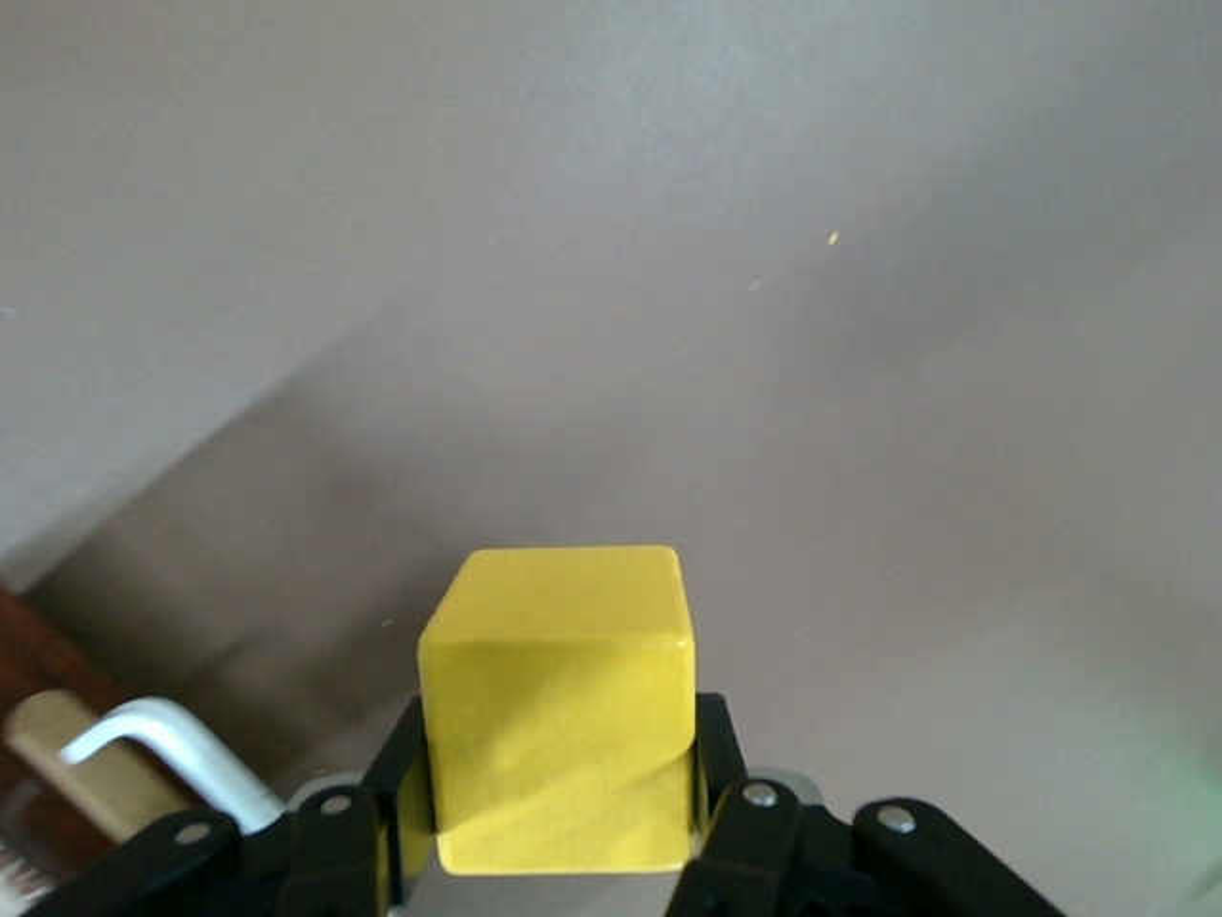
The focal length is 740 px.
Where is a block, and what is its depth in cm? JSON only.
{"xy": [556, 705], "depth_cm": 13.6}
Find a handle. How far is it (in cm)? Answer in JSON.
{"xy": [165, 744], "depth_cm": 25.7}
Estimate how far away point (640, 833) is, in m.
0.141
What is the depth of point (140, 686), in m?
0.402
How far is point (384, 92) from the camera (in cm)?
34.1
